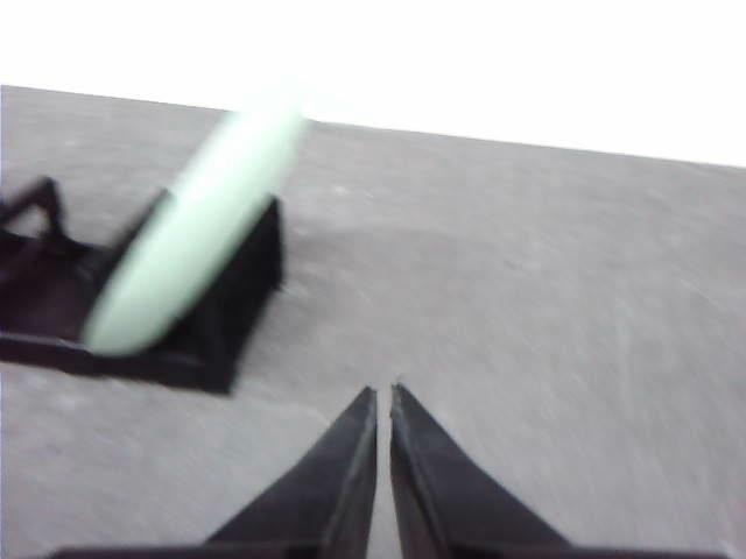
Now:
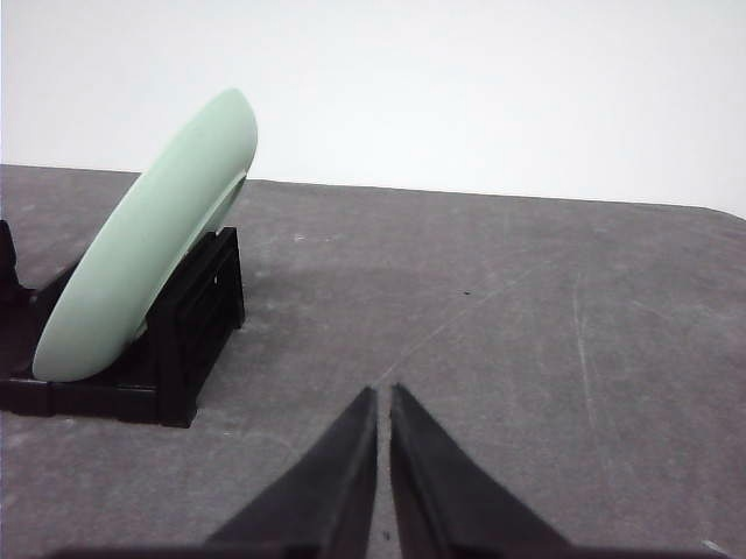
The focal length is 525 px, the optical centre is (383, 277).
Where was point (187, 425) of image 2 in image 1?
[229, 395]
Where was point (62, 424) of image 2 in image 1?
[113, 389]
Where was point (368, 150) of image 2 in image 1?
[415, 92]
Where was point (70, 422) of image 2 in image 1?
[121, 387]
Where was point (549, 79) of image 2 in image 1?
[619, 21]
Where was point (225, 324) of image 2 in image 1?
[263, 286]
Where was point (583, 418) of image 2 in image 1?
[616, 412]
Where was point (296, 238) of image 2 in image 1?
[337, 190]
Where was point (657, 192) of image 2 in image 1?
[724, 151]
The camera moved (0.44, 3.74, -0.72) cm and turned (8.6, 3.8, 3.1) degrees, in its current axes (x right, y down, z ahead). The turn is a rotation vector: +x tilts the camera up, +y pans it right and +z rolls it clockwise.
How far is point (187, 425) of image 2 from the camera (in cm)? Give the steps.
Same point in image 1: (229, 395)
Lens distortion: small
Corrected for the turn = (229, 395) rotated by (-8.6, -3.8, -3.1) degrees = (191, 495)
Parallax in y = 495 − 425 = 70 px
Pixels from centre = 495 − 277 = 218 px
Depth = (focal length × move down − pixels from centre × move ahead) / parallax = (525 × 3.74 − 218 × (-0.72)) / 70 = (1963.5 − (-156.96)) / 70 = 2120.46 / 70 = 30.3 cm
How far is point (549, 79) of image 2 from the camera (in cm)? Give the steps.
Same point in image 1: (619, 21)
Lens distortion: small
Corrected for the turn = (619, 21) rotated by (-8.6, -3.8, -3.1) degrees = (555, 107)
Parallax in y = 107 − 79 = 28 px
Pixels from centre = 107 − 277 = -170 px
Depth = (focal length × move down − pixels from centre × move ahead) / parallax = (525 × 3.74 − (-170) × (-0.72)) / 28 = (1963.5 − 122.4) / 28 = 1841.1 / 28 = 65.8 cm
